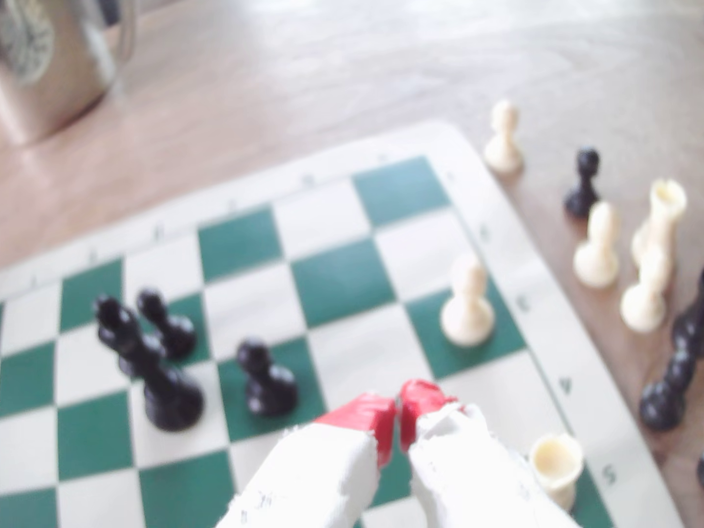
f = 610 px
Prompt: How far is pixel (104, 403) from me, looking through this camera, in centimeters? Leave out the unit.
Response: 20.9

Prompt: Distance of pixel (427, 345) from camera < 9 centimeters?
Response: no

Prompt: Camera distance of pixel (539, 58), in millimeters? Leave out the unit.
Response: 318

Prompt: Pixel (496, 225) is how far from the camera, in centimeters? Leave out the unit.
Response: 23.7

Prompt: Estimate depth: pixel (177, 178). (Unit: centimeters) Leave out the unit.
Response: 28.9

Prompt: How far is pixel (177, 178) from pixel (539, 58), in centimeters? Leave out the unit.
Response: 21.3

